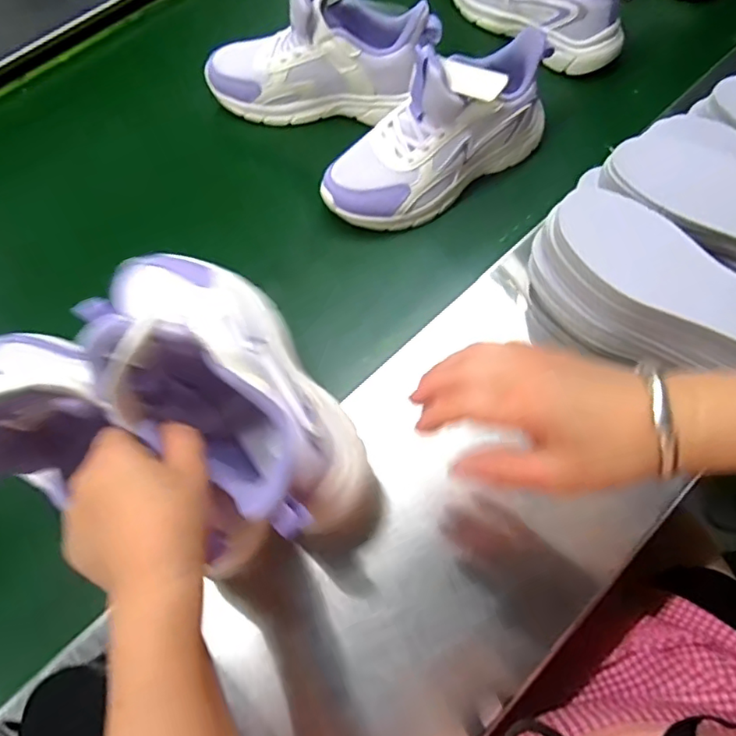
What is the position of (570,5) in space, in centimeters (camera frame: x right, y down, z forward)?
(21.2, -37.9, 58.1)

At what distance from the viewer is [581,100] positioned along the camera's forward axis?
62.5 centimetres

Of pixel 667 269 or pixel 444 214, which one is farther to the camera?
pixel 444 214

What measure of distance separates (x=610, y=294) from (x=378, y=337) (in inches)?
8.03

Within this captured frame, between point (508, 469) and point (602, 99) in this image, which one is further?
point (602, 99)

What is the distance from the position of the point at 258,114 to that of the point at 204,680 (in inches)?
21.18

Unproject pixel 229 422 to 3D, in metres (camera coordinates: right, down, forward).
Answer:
(-0.098, 0.038, 0.409)

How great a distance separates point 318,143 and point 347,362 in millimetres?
271

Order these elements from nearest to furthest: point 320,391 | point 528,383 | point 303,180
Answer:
point 528,383 < point 320,391 < point 303,180

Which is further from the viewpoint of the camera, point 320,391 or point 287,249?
point 287,249

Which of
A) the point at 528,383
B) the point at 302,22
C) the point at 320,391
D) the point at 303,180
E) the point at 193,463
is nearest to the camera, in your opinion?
the point at 528,383

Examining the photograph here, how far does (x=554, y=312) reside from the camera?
19.03 inches

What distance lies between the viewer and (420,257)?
0.57 metres

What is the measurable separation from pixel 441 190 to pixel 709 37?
45.1cm

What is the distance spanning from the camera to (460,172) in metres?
0.54

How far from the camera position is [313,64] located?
56.3cm

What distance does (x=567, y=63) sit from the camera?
62.1 cm

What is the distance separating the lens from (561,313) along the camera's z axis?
476 mm

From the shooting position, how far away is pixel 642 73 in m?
0.63

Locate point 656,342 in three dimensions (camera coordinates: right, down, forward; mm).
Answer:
(218, -19, 427)

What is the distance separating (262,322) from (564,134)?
0.41 meters

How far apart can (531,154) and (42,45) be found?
23.10 inches

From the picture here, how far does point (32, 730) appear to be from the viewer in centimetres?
35.5
